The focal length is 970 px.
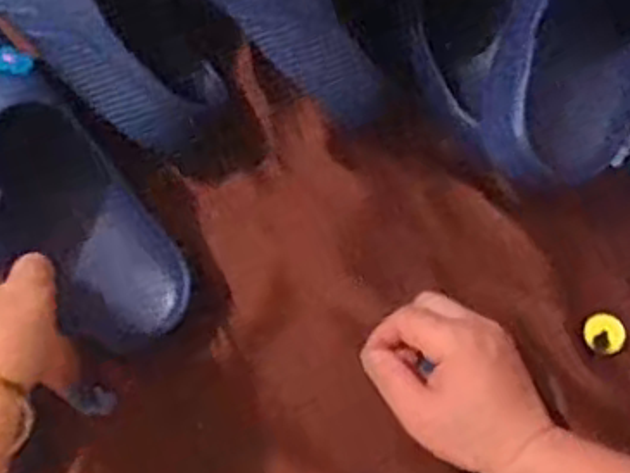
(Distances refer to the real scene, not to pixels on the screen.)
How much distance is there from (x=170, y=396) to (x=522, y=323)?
22.3 centimetres

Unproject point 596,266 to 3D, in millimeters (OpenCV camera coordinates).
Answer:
(182, 20, 614)

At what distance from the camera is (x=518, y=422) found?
51.2cm

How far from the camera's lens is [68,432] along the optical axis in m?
0.597

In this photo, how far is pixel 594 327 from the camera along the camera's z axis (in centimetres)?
59.3

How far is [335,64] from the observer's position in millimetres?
614

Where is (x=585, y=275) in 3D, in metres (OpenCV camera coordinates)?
(0.175, 0.025, 0.613)

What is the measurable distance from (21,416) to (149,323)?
0.593 feet

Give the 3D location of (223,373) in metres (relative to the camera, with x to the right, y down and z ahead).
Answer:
(-0.055, 0.084, 0.612)

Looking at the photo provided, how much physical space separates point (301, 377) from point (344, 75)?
19.1 centimetres

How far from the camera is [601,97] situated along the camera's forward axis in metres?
0.617

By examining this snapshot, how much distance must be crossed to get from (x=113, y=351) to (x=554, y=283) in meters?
0.280

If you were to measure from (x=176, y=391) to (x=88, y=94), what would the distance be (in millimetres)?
194

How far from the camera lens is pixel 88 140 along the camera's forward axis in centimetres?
61.8

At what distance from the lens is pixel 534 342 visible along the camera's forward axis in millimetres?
604

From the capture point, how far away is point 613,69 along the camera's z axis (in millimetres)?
609

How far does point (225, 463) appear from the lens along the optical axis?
59.1cm

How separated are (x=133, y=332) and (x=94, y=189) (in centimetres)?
9.2
